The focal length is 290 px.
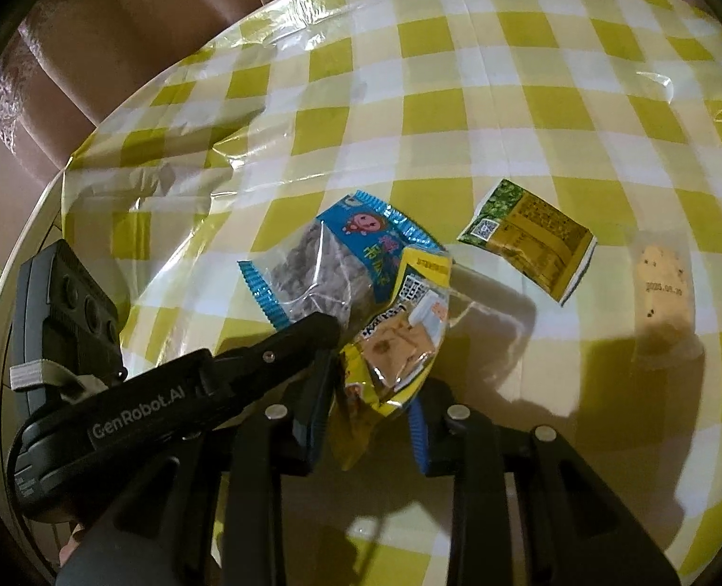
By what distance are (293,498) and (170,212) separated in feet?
1.008

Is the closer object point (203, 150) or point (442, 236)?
point (442, 236)

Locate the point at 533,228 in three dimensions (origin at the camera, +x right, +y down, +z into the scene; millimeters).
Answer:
(92, -34, 133)

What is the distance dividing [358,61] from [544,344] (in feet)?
1.055

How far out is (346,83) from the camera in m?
0.254

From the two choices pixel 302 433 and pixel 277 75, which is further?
pixel 277 75

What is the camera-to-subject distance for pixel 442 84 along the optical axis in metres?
0.212

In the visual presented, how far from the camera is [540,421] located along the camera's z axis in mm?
104

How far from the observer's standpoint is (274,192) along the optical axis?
0.248m

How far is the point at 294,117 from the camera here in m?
0.265

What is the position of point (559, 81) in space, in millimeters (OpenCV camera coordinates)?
(180, -191, 163)

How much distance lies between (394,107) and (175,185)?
9.95 inches

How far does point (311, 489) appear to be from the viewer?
127 mm

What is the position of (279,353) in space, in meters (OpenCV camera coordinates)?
(-0.033, 0.025, 0.113)

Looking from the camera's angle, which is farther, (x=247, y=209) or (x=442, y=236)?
(x=247, y=209)

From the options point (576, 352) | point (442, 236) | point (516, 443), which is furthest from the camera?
point (442, 236)

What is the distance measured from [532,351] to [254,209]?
24.6 centimetres

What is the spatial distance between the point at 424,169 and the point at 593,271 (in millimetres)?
134

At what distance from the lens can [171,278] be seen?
258 mm

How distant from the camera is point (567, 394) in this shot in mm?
104

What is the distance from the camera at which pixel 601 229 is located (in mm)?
127

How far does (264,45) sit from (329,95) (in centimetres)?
16.9

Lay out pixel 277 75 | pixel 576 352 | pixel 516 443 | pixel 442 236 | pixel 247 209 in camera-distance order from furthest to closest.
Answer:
1. pixel 277 75
2. pixel 247 209
3. pixel 442 236
4. pixel 576 352
5. pixel 516 443
